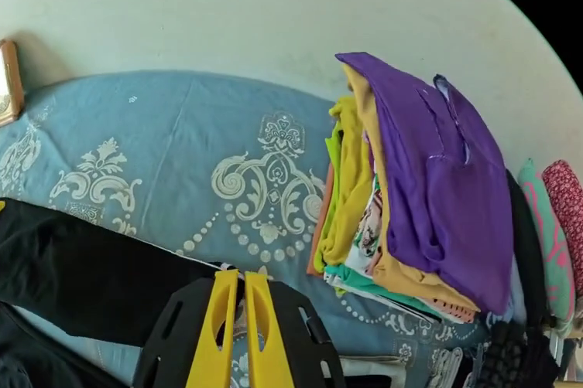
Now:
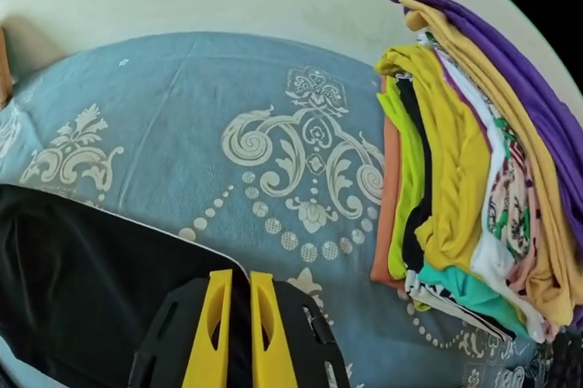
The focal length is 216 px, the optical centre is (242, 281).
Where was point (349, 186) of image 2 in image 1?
[296, 211]
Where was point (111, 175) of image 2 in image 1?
[133, 200]
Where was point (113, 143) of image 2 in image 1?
[132, 175]
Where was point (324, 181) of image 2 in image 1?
[278, 208]
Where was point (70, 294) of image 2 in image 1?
[106, 283]
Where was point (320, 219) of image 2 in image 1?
[274, 235]
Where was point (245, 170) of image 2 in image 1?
[226, 202]
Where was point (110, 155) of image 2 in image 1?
[131, 185]
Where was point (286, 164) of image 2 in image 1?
[253, 197]
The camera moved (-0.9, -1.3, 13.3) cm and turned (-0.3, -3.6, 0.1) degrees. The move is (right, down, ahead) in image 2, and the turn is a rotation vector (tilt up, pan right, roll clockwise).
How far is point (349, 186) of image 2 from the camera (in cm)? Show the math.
Match in image 1: (296, 211)
Lens distortion: too large to triangulate
Depth by eye: about 22.2 cm
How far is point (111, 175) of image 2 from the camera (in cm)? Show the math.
Match in image 1: (133, 200)
Lens distortion: too large to triangulate
Depth by eye: about 22.5 cm
